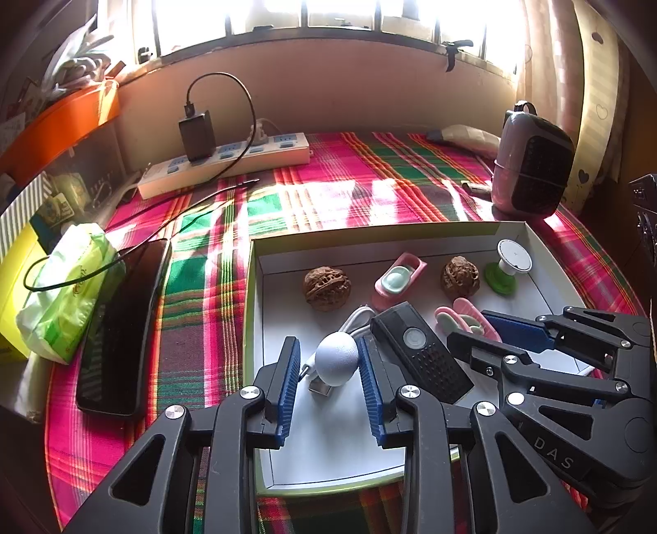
Comparing point (215, 151) with point (414, 367), the object at greater depth is point (215, 151).
In this photo, of point (244, 368) and point (446, 298), the one closer to the camera is point (244, 368).
The camera sees point (214, 318) at a depth of 6.3 inches.
The camera's distance to point (421, 397) comes out to 2.9 inches.
Relative to the camera, point (128, 283) sits at a depth of 6.6 inches.
